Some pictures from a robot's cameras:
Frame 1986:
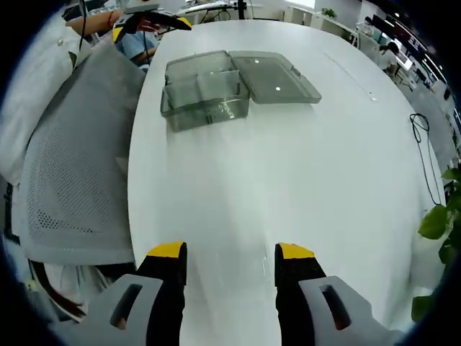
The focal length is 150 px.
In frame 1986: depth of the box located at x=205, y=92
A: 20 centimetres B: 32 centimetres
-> A
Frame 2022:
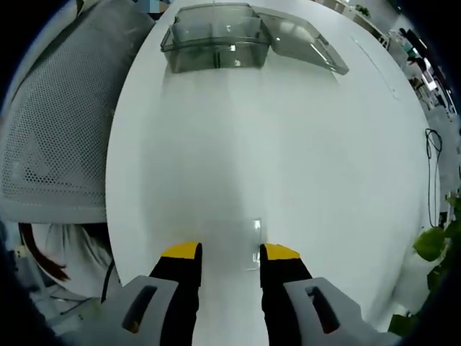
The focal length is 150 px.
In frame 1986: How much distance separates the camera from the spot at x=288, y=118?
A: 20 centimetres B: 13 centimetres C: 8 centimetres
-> A
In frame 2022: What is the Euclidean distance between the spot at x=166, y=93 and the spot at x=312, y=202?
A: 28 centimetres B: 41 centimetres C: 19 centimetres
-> C
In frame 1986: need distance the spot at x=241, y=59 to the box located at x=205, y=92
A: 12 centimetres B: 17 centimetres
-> A
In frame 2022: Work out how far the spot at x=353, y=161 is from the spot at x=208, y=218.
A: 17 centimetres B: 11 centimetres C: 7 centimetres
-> A
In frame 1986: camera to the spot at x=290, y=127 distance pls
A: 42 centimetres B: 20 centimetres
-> B
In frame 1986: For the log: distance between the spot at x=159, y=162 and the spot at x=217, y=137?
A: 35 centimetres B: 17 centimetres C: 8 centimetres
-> C
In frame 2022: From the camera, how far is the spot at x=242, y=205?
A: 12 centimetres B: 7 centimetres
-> A
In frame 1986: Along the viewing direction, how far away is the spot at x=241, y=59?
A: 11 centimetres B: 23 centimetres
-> B
